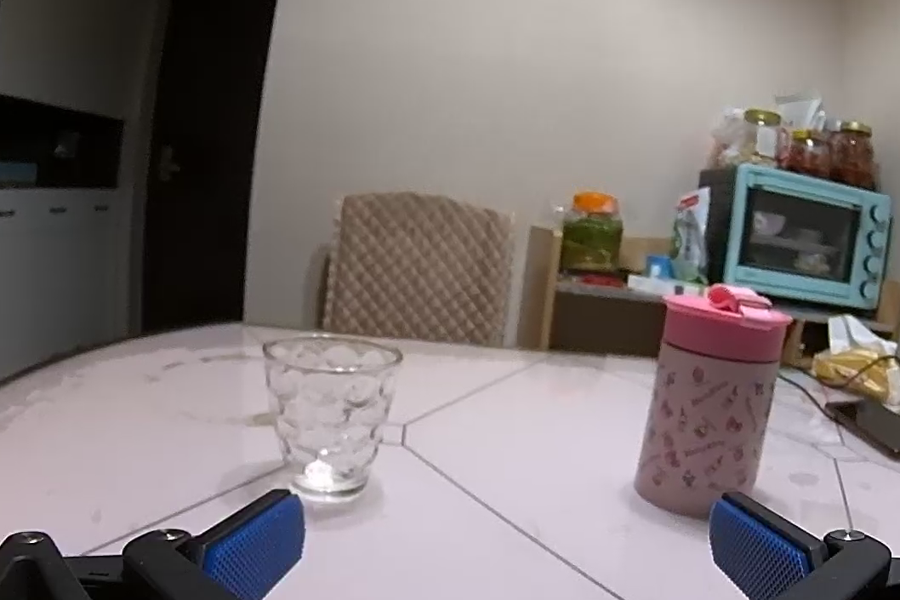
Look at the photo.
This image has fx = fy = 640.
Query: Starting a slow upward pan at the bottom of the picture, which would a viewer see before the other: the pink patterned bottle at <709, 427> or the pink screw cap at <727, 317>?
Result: The pink patterned bottle
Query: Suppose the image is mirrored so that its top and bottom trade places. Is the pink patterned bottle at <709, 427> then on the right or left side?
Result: Right
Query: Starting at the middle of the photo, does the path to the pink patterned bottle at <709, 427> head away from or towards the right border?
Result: Towards
